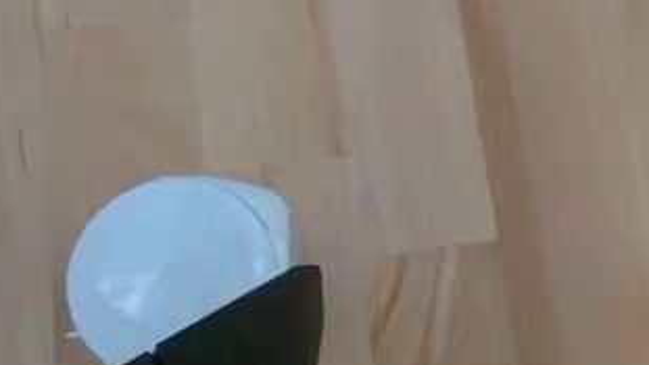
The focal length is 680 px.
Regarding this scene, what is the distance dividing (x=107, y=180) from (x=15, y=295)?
42 millimetres

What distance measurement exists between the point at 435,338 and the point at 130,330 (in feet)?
0.36

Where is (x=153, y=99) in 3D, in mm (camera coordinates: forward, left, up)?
(232, 54, 27)

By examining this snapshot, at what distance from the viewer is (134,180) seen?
0.744ft

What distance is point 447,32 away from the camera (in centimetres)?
23.5

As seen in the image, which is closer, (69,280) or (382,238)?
(69,280)

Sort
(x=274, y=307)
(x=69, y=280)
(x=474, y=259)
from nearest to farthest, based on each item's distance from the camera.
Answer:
(x=274, y=307), (x=69, y=280), (x=474, y=259)

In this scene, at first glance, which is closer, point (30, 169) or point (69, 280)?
point (69, 280)

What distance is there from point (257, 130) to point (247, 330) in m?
0.15

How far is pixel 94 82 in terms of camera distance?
234mm

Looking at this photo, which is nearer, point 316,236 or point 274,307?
point 274,307

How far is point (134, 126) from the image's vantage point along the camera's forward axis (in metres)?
0.23

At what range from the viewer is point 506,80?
0.758 ft

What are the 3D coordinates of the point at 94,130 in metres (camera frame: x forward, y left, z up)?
(0.231, 0.071, 0.017)

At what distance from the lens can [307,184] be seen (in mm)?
225

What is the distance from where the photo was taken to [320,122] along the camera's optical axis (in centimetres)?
22.9

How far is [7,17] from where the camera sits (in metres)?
0.24

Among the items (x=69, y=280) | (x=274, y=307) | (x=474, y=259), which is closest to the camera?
(x=274, y=307)

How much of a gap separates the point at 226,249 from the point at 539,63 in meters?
0.14

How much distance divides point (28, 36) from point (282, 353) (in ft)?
0.61

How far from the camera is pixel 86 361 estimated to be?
215mm

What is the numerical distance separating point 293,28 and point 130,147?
2.58 inches

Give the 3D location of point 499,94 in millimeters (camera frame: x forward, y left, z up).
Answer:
(230, -61, 31)
